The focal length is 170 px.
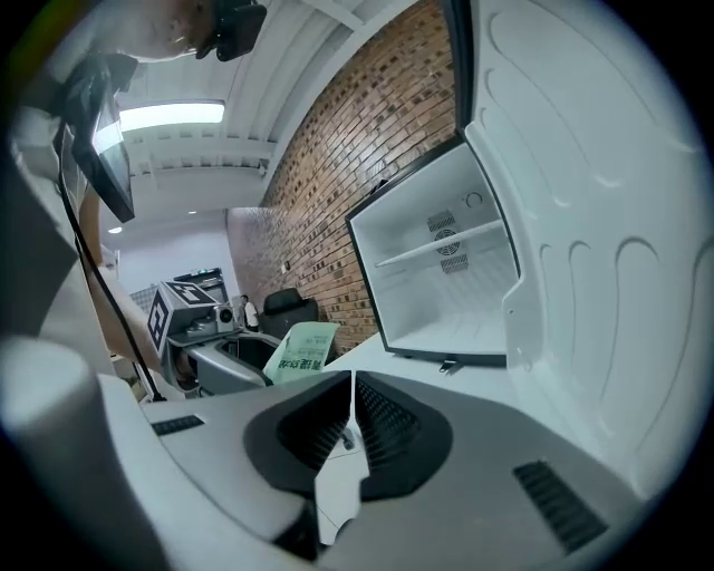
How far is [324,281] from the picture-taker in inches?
52.00

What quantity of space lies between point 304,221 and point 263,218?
1.14 meters

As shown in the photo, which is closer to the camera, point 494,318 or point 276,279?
point 494,318

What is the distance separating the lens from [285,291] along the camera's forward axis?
1334mm

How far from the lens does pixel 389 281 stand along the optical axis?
52.0cm

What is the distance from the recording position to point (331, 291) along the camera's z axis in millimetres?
1279

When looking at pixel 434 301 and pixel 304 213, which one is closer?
pixel 434 301

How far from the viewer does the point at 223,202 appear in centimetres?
169.8

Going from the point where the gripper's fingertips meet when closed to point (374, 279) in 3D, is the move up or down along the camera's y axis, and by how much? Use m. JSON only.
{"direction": "up", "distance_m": 0.074}

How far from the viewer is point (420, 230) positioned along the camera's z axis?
512 mm

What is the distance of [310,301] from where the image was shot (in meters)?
1.38

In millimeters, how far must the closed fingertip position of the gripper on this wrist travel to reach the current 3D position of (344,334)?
1259

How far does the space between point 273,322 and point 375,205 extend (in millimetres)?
1228

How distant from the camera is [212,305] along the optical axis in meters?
0.18

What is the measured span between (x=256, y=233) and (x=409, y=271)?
275.5cm

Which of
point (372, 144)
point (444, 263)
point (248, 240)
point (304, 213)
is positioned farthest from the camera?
point (248, 240)

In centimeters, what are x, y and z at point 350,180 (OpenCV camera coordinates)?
(-5.3, -59.1, 85.7)

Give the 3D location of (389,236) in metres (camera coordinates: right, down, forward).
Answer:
(0.098, -0.166, 0.552)

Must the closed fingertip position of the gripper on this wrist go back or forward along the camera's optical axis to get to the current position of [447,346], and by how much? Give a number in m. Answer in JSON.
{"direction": "forward", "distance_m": 0.272}

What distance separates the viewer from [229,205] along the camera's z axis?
180.6cm

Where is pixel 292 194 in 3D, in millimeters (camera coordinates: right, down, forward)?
(-593, -810, 1340)

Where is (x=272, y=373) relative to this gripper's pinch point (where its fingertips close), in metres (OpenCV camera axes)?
(-0.068, 0.021, 0.022)

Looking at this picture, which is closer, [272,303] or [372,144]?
[372,144]

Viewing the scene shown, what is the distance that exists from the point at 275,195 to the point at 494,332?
6.891 ft

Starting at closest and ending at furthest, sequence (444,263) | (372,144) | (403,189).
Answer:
1. (403,189)
2. (444,263)
3. (372,144)

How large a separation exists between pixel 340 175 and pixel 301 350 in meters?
1.04

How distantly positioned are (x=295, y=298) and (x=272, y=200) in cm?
121.5
